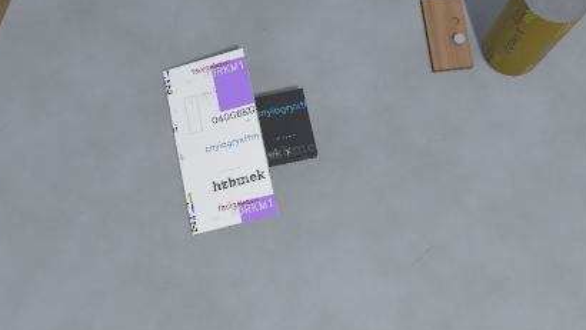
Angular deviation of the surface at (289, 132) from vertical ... 90°
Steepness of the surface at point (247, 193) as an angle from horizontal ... 15°
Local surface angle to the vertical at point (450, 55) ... 90°
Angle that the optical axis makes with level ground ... 78°
